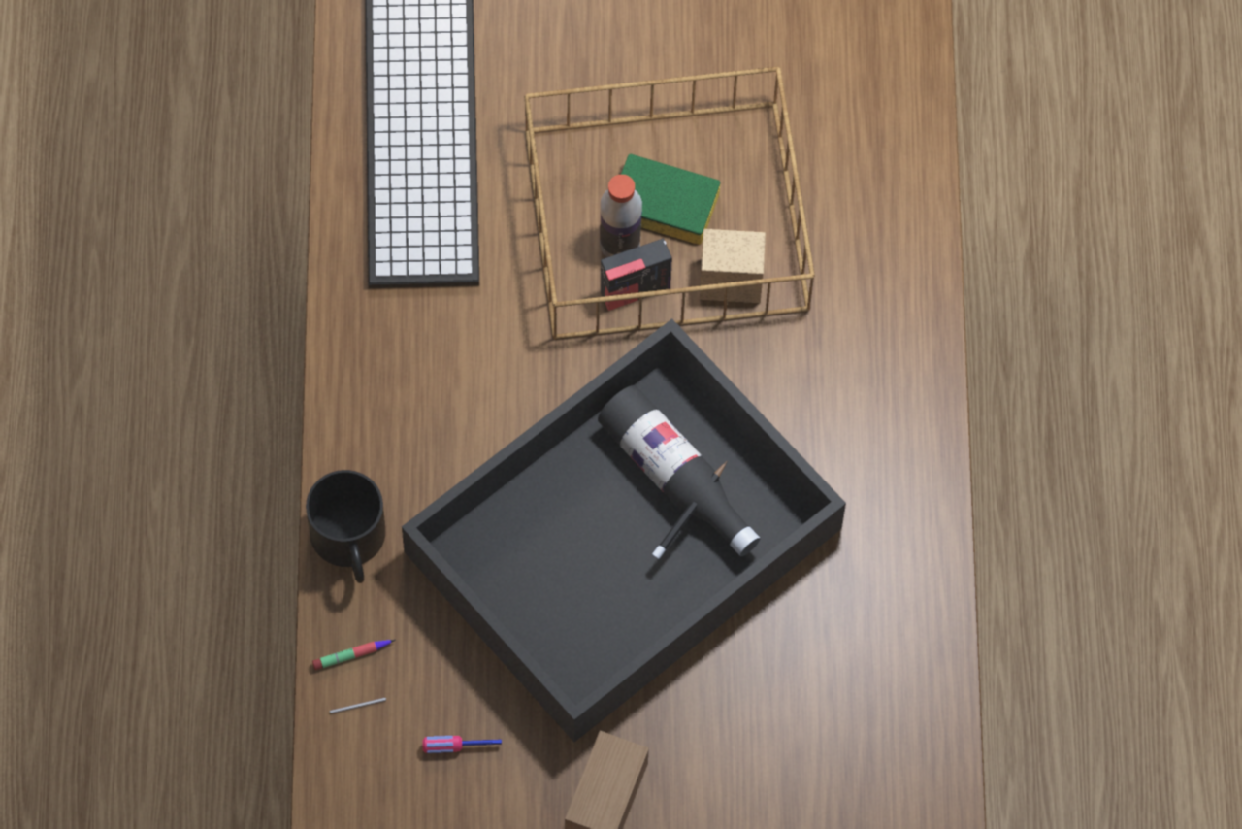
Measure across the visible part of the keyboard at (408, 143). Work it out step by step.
Actual span ~ 12.8 cm
Endpoints: (367, 144), (476, 143)
Apparent span = sqrt((476 - 367)**2 + (144 - 143)**2) = 109 px
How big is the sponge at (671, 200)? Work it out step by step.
Actual span ~ 9.6 cm
Endpoints: (634, 189), (712, 213)
Apparent span = sqrt((712 - 634)**2 + (213 - 189)**2) = 82 px
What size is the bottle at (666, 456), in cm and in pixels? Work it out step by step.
Actual span ~ 23.8 cm
Endpoints: (612, 398), (752, 549)
Apparent span = sqrt((752 - 612)**2 + (549 - 398)**2) = 206 px
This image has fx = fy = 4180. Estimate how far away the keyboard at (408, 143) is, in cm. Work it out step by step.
Distance = focal length * actual span / apparent span = 4180 * 12.8 / 109 = 490.9 cm
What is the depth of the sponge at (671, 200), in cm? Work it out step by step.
Distance = focal length * actual span / apparent span = 4180 * 9.6 / 82 = 489.4 cm
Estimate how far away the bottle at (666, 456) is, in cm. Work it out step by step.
Distance = focal length * actual span / apparent span = 4180 * 23.8 / 206 = 482.9 cm
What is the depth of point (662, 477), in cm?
473.0
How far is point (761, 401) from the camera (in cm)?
482.4
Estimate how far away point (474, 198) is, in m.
4.911
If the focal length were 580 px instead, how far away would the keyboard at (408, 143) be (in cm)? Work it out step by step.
Distance = focal length * actual span / apparent span = 580 * 12.8 / 109 = 68.1 cm
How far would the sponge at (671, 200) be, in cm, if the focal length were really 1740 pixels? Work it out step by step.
Distance = focal length * actual span / apparent span = 1740 * 9.6 / 82 = 203.7 cm
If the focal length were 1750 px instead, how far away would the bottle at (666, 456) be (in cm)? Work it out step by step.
Distance = focal length * actual span / apparent span = 1750 * 23.8 / 206 = 202.2 cm
